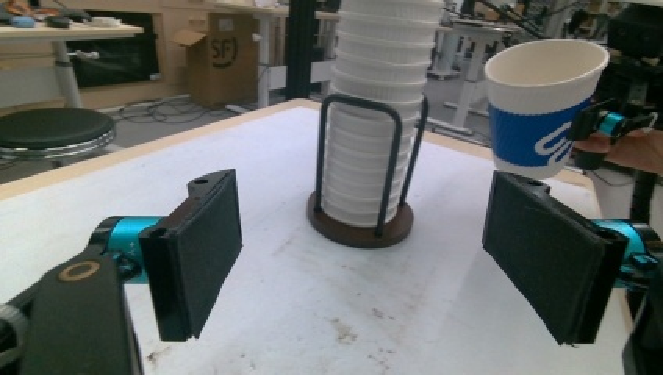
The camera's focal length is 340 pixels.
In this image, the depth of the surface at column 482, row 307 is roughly 10.2 inches.
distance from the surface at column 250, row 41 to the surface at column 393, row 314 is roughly 102.6 inches
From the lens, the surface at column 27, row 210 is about 11.9 inches away.
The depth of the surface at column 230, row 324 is 8.8 inches.
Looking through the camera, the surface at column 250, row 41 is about 97.9 inches away.
